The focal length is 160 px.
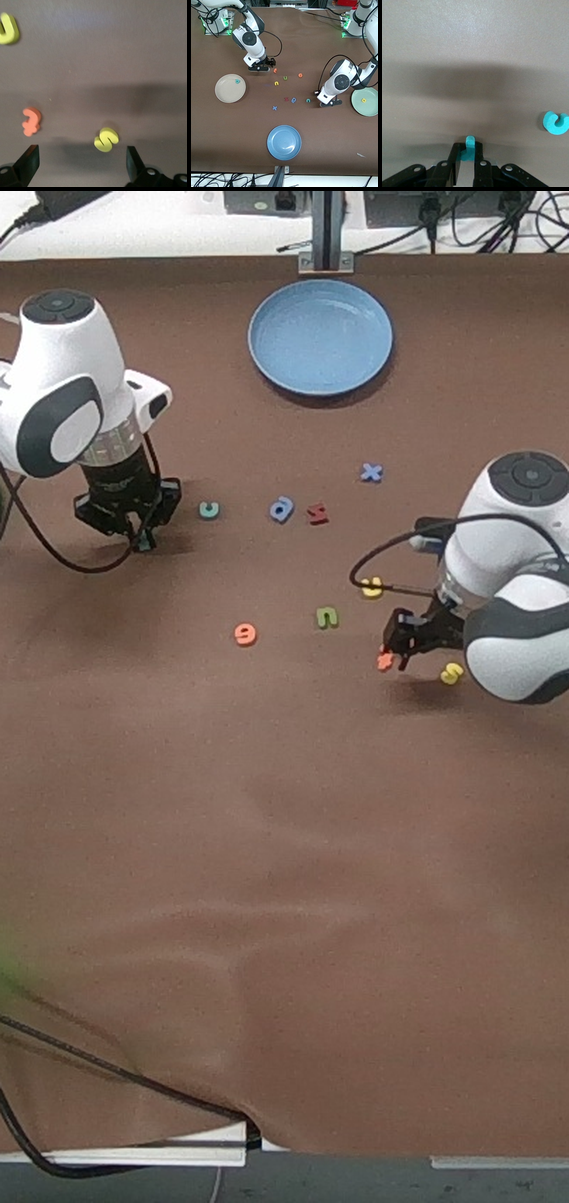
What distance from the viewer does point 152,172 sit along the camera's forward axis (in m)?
0.10

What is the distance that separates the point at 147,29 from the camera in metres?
0.14

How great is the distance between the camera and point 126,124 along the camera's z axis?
166 millimetres

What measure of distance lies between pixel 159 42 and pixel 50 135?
0.15 metres

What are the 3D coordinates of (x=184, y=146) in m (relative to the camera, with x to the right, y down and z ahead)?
(0.095, 0.055, 0.165)

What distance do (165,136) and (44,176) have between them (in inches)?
5.88

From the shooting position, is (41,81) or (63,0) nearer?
(63,0)

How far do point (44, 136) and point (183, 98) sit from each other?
0.497 feet

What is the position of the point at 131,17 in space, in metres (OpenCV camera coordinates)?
(0.034, -0.068, 0.141)

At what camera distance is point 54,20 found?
14.9 centimetres

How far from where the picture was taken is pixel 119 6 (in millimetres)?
140

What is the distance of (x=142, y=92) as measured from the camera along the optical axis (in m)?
0.16

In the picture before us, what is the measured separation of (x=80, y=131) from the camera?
17.4 centimetres

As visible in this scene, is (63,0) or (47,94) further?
(47,94)

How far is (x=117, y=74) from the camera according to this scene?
0.507 feet

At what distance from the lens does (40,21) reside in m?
0.15

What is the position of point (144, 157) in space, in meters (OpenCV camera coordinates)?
(0.055, 0.070, 0.173)

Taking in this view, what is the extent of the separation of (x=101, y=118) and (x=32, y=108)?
0.07m

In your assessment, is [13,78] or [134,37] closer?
[134,37]

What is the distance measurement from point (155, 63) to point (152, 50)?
13 millimetres

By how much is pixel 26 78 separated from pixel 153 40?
13.0 cm
